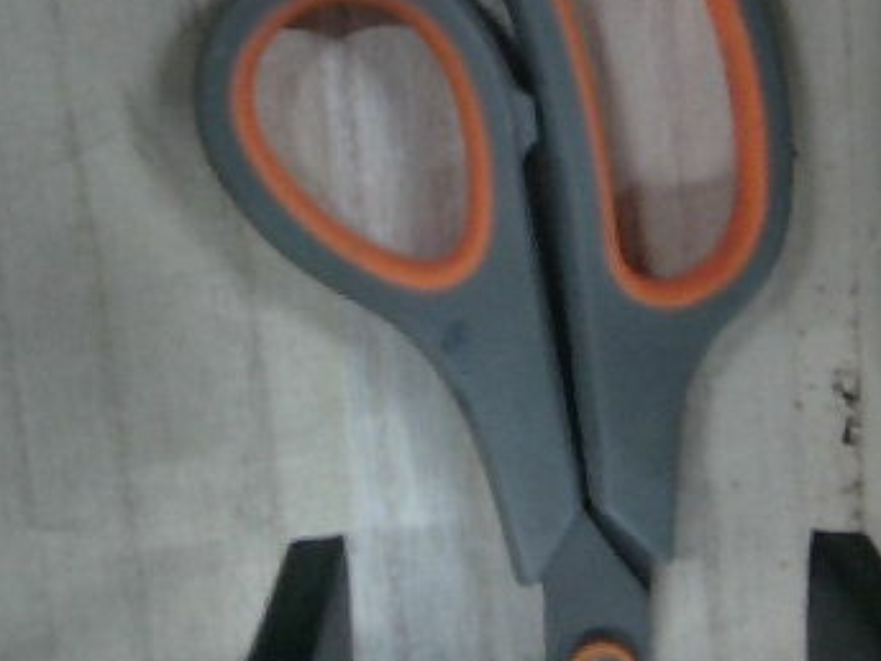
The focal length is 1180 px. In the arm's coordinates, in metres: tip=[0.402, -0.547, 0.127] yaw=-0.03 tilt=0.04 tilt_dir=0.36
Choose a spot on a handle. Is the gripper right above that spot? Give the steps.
Handle: at (638, 326)
Going straight down, the gripper lands at: (571, 581)
Offset right in the image ≈ 0.009 m
Offset up in the image ≈ 0.036 m
Image right, in the arm's axes = (cos(yaw), sin(yaw)) = (cos(-0.03), sin(-0.03)) = (1.000, -0.030)
Image up, in the arm's axes = (-sin(yaw), cos(yaw)) = (0.030, 1.000)
Move = offset right × image right + offset up × image up = 0.009 × (1.000, -0.030) + 0.036 × (0.030, 1.000) = (0.010, 0.036) m
Target = tip + move = (0.402, -0.547) + (0.010, 0.036) = (0.412, -0.511) m
Distance to move = √(0.010² + 0.036²) = 0.037 m
Lined up (within 0.02 m)? 0.037 ≥ 0.02, so no
